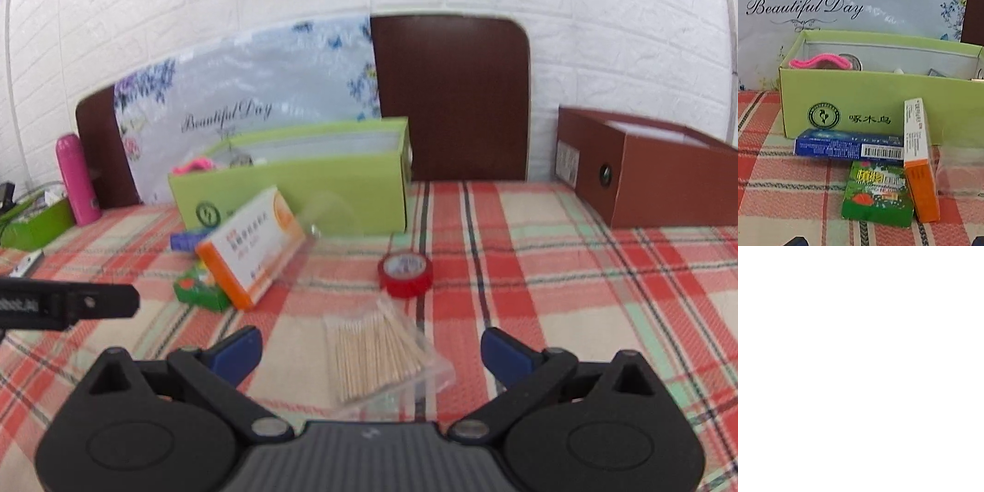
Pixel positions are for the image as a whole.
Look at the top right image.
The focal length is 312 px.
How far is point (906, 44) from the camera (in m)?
0.43
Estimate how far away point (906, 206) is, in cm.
25.5
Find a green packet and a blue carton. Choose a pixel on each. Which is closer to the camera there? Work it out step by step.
Green packet: at (878, 196), depth ~ 26.1 cm
Blue carton: at (848, 145), depth ~ 29.0 cm
Comparison: 26.1 < 29.0
Answer: green packet
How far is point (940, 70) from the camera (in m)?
0.46
